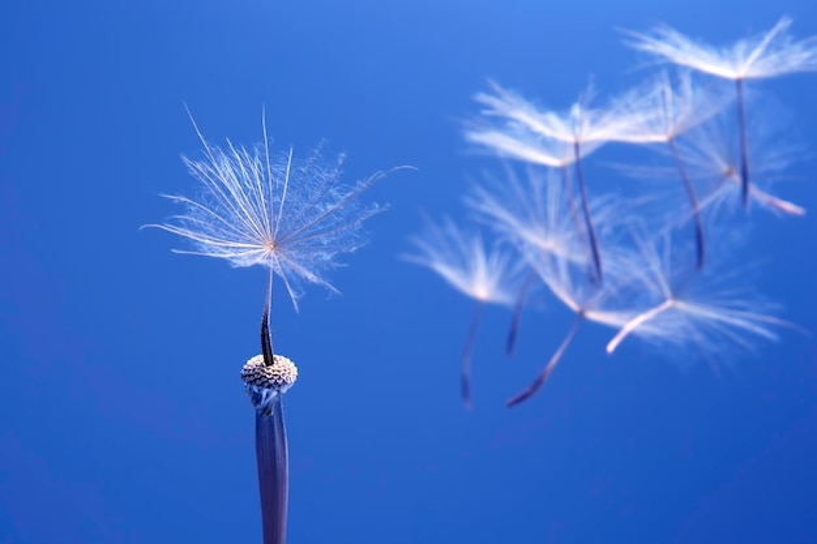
**Question:** How much is the distance from the thin dark stem at (587, 214) to the spiky seed head at (268, 380)? No need to be exact.
**Answer:** 3cm

**Question:** Please verify whether the lens is less than 20cm from the blurred dandelion seed at (672, 121). Return a boolean.
**Answer:** true

**Question:** How far does the thin dark stem at (587, 214) lie from the point of view of this shot? No need to be exact.
**Answer:** 10cm

**Question:** Is the camera more than 20cm away from pixel (67, 28)? Return a boolean.
**Answer:** false

**Question:** what is distance of the spiky seed head at (268, 380) to the camera
No need to be exact.
**Answer:** 10cm

**Question:** Taking the dandelion seed at (273, 213) as the reference, how far behind it is pixel (218, 403) in depth? No need to be exact.
**Answer:** 4cm

